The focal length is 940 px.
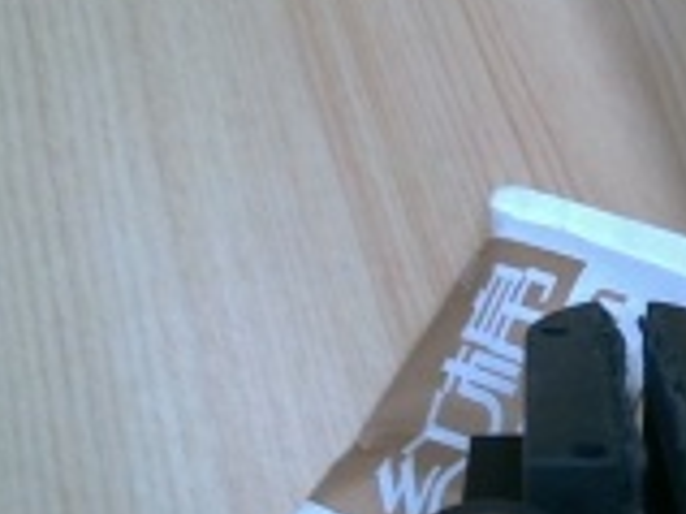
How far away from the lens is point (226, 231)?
14.7cm

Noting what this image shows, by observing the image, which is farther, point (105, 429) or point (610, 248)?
point (105, 429)

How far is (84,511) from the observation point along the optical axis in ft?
0.43

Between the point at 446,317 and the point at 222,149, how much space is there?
0.05 meters

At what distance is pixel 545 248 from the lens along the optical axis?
0.13 metres

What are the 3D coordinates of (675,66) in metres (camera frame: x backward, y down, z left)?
(-0.145, -0.031, -0.053)

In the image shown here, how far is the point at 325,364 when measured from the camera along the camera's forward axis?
0.434 ft

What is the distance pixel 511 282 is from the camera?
0.427 ft

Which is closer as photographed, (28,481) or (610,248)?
(610,248)

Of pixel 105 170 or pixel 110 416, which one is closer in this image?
pixel 110 416

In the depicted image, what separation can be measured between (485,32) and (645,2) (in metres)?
0.03

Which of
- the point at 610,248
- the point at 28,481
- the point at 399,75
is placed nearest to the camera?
the point at 610,248

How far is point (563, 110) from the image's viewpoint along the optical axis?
0.14 metres

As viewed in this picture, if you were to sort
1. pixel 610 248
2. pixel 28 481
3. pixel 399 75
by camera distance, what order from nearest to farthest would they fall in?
pixel 610 248
pixel 28 481
pixel 399 75

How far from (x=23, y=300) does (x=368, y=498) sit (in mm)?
60

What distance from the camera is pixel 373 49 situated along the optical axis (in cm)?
15.8

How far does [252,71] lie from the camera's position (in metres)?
0.16

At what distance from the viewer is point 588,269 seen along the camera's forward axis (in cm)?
11.6

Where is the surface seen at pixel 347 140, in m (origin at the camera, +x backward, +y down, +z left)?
(-0.150, -0.018, -0.001)

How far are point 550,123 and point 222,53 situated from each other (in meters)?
0.06

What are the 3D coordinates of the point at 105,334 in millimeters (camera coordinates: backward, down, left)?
(-142, 11, 33)
